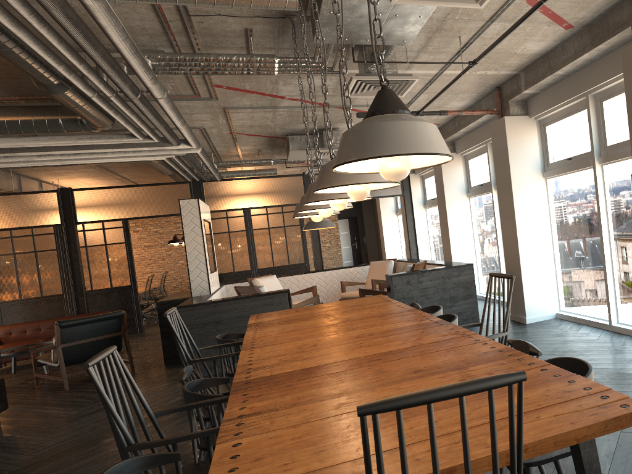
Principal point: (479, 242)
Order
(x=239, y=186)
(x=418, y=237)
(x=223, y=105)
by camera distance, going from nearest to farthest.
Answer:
(x=223, y=105)
(x=239, y=186)
(x=418, y=237)

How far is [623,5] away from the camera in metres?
4.43

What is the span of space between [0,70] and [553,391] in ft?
17.8

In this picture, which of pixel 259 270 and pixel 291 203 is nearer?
pixel 291 203

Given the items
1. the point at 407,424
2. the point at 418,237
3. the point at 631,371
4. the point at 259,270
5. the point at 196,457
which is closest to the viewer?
the point at 407,424

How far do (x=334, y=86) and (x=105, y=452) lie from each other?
4.08 m

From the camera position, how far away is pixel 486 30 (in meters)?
4.70

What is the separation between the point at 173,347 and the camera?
6.66 meters

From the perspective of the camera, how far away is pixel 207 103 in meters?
5.99

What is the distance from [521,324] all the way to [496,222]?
2.16m

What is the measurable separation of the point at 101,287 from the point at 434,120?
7.17m

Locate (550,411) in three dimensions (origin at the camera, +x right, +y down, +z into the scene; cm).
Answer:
(21, 49, 148)

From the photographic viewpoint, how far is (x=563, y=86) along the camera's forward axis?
5881mm

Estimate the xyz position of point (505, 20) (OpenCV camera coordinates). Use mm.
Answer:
(231, -1949, 4518)

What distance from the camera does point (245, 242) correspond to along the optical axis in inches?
422

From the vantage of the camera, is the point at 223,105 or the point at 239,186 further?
the point at 239,186

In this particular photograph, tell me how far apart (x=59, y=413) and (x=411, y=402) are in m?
5.69

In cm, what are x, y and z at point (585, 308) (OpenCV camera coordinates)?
(131, 82, 631)

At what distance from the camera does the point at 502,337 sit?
2.98 m

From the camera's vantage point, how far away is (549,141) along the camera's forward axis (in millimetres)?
6659

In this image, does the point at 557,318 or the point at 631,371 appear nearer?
the point at 631,371

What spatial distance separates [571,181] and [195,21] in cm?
416

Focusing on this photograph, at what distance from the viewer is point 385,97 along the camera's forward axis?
149 centimetres
